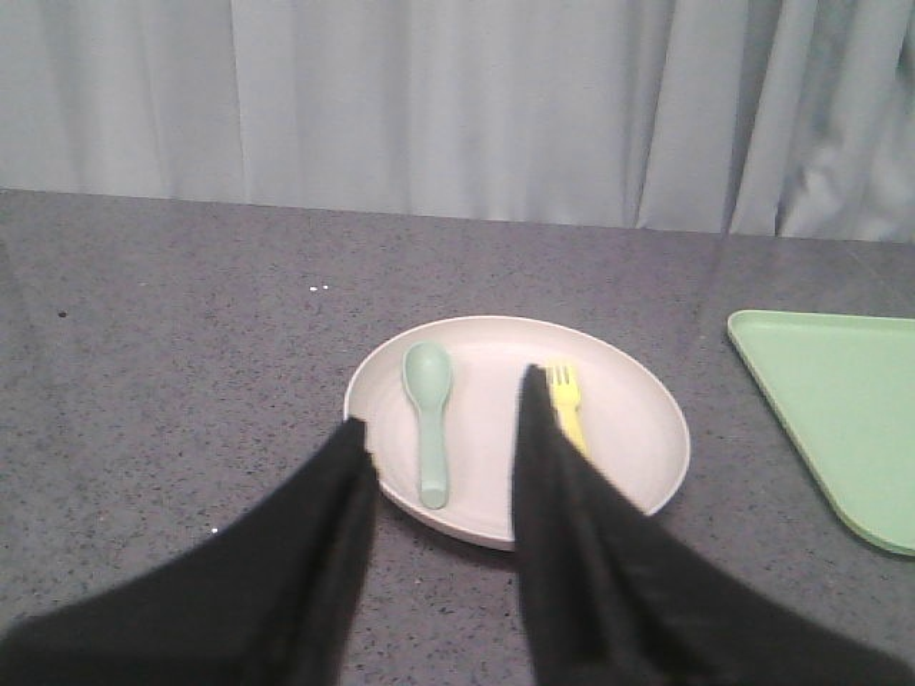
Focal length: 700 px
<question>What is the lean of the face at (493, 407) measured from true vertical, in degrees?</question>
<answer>85°</answer>
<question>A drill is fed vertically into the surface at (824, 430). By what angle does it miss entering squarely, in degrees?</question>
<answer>1°</answer>
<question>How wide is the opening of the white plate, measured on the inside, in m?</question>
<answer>0.205 m</answer>
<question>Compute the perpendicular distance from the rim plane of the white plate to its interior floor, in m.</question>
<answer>0.030 m</answer>
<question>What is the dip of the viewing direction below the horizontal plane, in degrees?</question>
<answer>34°</answer>
